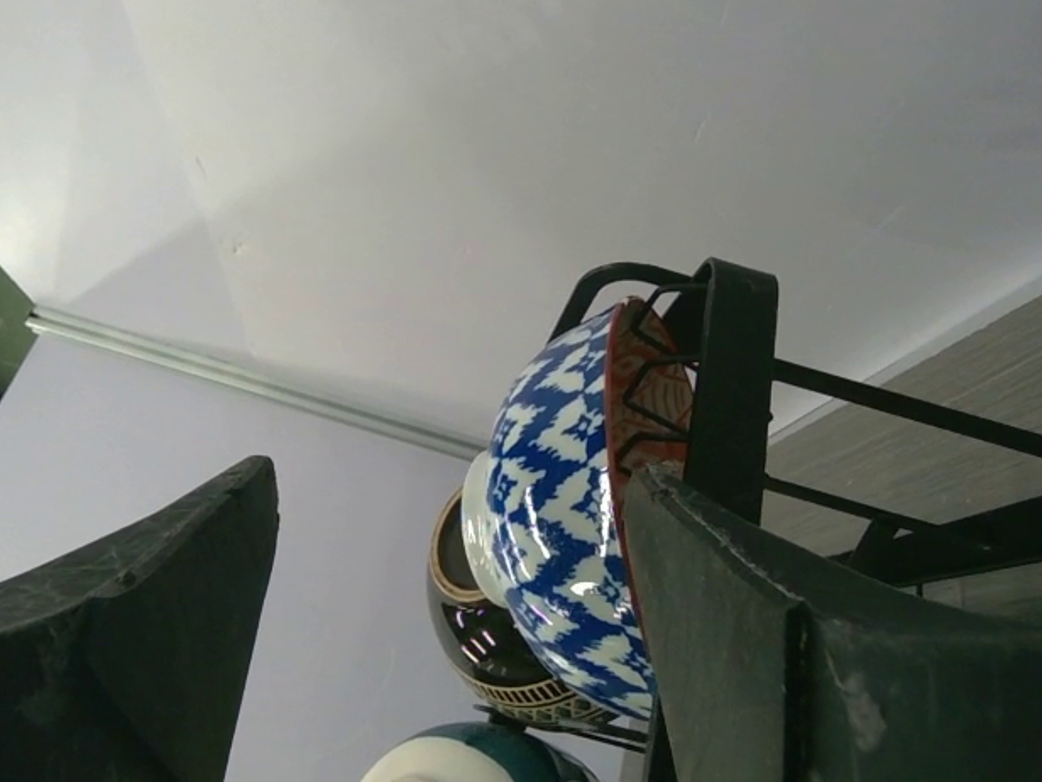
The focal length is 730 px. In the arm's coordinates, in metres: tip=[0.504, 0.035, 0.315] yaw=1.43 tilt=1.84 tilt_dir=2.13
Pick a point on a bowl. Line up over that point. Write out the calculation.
Bowl: at (570, 422)
Going straight down, the gripper lands at: (594, 524)
Offset right in the image ≈ 0.018 m (measured parallel to the ground, though from here the point appears left of the landing spot)
Offset up in the image ≈ 0.013 m
Image right, in the arm's axes = (cos(yaw), sin(yaw)) = (cos(1.43), sin(1.43)) = (0.140, 0.990)
Image up, in the arm's axes = (-sin(yaw), cos(yaw)) = (-0.990, 0.140)
Move = offset right * image right + offset up * image up = 0.018 * (0.140, 0.990) + 0.013 * (-0.990, 0.140) = (-0.010, 0.020) m
Target = tip + move = (0.504, 0.035) + (-0.010, 0.020) = (0.494, 0.055) m
Length of the move = sqrt((-0.010)^2 + 0.020^2) = 0.022 m
Lined up to begin with (within 0.02 m)? 0.022 >= 0.02, so no
